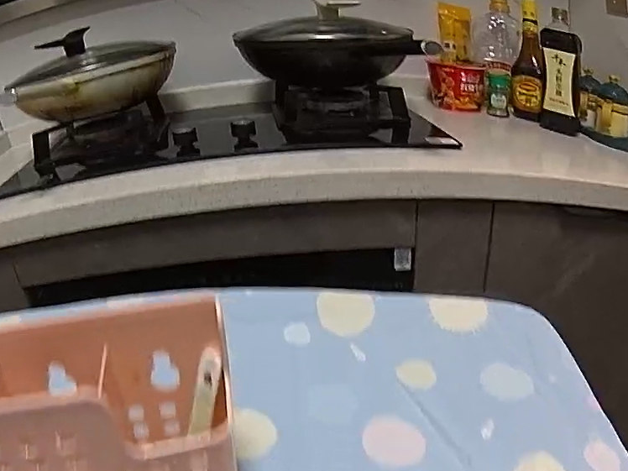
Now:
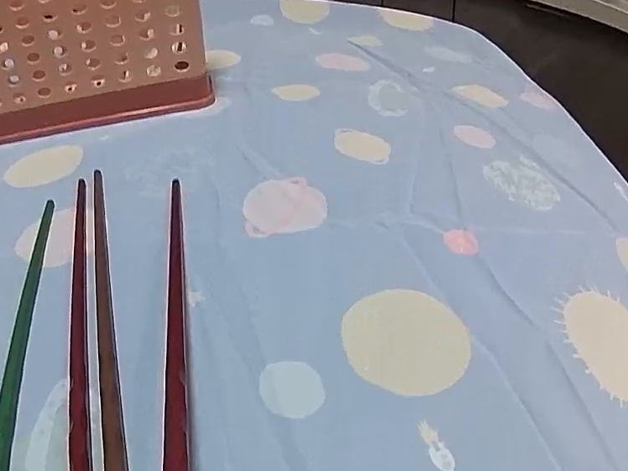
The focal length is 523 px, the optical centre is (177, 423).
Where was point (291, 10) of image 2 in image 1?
[331, 314]
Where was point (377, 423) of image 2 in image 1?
out of view
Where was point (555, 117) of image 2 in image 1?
out of view
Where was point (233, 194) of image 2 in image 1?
out of view
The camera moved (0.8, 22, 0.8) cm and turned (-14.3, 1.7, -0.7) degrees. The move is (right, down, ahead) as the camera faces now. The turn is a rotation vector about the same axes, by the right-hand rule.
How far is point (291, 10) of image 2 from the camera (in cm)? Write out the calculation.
Match in image 1: (331, 314)
Lens distortion: too large to triangulate
Estimated depth: about 40.1 cm
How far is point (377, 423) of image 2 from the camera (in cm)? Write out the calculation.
Match in image 1: out of view, so can't triangulate
Estimated depth: about 16.7 cm
